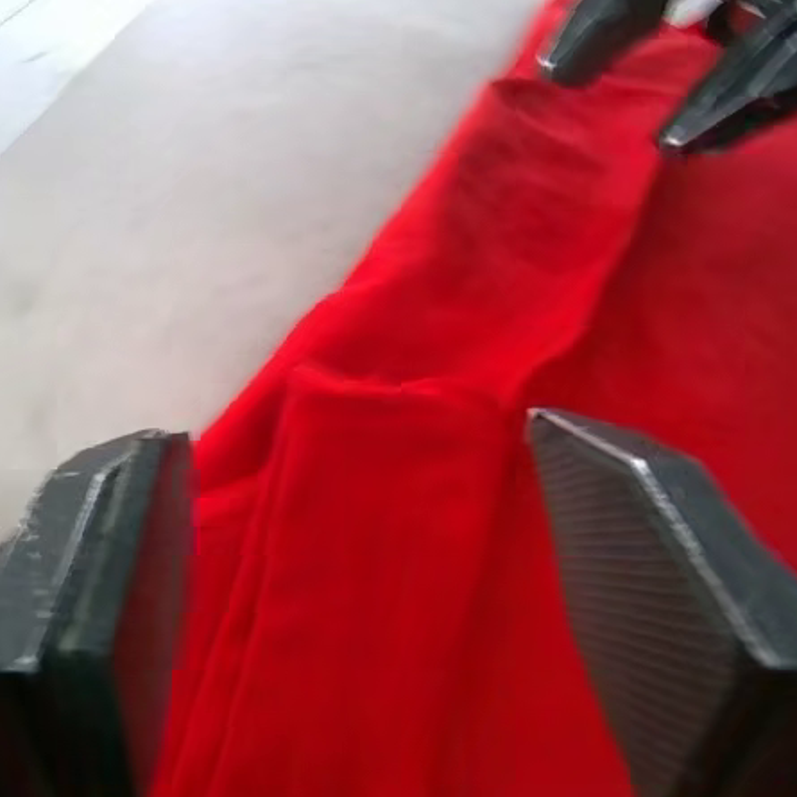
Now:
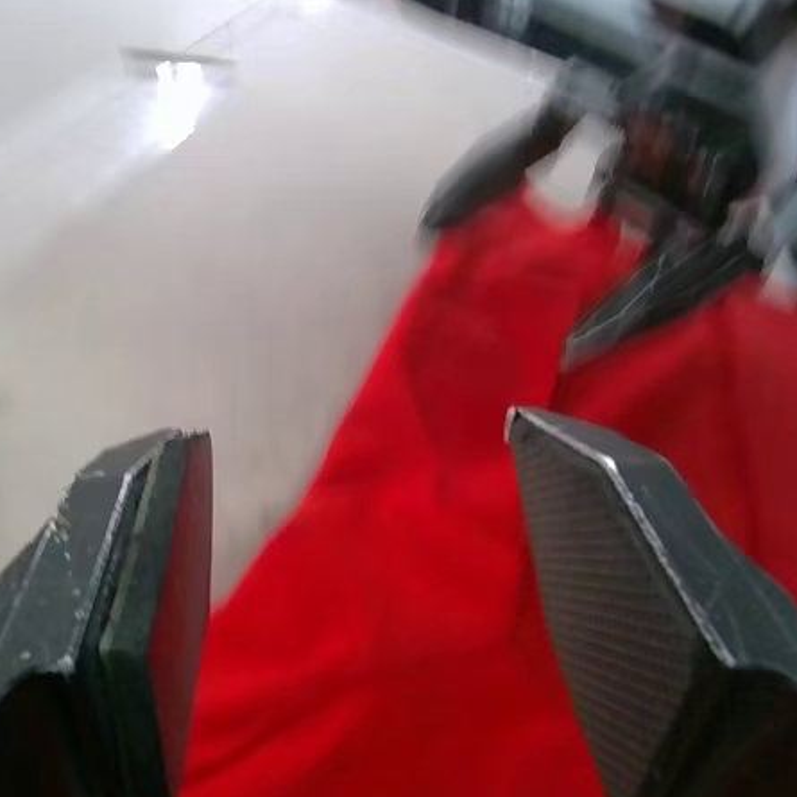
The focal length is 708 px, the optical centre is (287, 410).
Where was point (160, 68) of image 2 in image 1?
out of view
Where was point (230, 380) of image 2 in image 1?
[283, 239]
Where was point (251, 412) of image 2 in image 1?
[316, 275]
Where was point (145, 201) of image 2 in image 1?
[146, 39]
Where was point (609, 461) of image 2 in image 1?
on the gripper
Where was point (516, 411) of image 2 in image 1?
on the gripper
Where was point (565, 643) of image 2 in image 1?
on the gripper
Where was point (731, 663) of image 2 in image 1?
on the gripper
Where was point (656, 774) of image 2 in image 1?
on the gripper
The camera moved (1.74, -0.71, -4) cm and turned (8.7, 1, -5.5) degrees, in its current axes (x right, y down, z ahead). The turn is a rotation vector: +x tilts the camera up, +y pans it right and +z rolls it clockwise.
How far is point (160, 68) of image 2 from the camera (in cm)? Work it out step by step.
Same point in image 1: out of view, so can't triangulate
Depth ≈ 41.9 cm
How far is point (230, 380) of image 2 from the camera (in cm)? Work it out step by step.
Same point in image 1: (283, 239)
Lens distortion: small
Without the rotation = (283, 239) rotated by (-8.7, -1, 5.5) degrees = (282, 349)
Shift in x = 282 - 230 = 52 px
Pixels from centre = 282 - 287 = -5 px
Depth = (focal length · move right - pixels from centre · move ahead) / shift = (708 · 1.74 - (-5) · (-4)) / 52 = (1231.92 - 20) / 52 = 1211.92 / 52 = 23.3 cm
